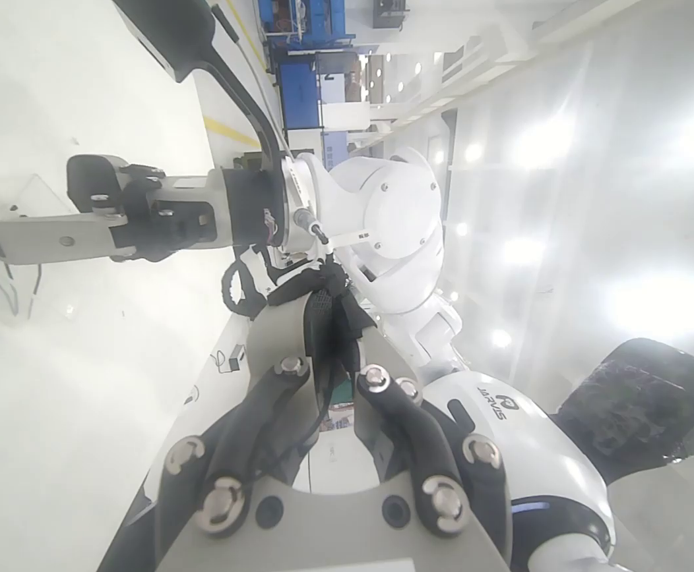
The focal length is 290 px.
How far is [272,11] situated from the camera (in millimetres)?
4800

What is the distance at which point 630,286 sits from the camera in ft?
11.667

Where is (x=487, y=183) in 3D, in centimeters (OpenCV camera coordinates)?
(239.7, -172.1, 519.8)

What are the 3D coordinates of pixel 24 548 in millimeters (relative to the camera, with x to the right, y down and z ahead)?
(-277, 226, 233)

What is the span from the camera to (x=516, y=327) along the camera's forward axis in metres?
4.854

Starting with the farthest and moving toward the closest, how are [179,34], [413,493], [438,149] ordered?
[438,149]
[179,34]
[413,493]

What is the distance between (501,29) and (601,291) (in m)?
3.914

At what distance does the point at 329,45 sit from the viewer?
200.22 inches

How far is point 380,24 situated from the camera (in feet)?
15.700

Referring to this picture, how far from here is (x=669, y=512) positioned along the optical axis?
2.863 m

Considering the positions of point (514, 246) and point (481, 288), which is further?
point (481, 288)

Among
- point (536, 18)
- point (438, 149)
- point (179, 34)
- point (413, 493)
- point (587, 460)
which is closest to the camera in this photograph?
point (413, 493)

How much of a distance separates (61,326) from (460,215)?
6.253 metres

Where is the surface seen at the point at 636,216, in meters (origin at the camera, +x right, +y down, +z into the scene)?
(3.301, -0.774, 3.494)

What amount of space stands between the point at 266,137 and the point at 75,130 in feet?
1.029

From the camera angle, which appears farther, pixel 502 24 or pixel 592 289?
pixel 502 24

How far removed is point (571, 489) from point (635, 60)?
4986 millimetres

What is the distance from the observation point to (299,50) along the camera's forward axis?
516.9cm

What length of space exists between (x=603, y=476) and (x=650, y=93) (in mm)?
4635

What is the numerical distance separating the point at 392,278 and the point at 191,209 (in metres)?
0.176

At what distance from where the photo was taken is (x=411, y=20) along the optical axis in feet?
15.618

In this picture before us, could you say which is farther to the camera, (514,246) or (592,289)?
(514,246)

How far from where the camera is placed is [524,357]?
15.652ft
